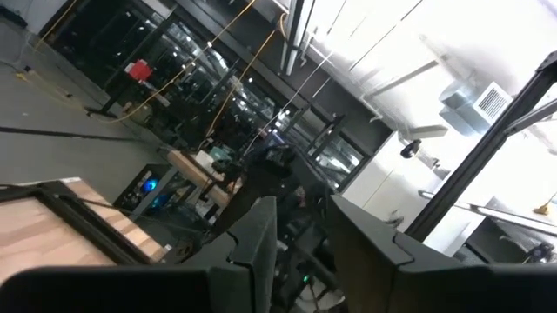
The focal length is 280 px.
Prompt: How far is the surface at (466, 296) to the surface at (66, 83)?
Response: 5.58 m

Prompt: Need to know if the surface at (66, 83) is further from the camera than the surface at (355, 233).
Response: yes

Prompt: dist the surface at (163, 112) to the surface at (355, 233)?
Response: 4.97 m

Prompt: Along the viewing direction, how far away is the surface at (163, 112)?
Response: 4.59 m

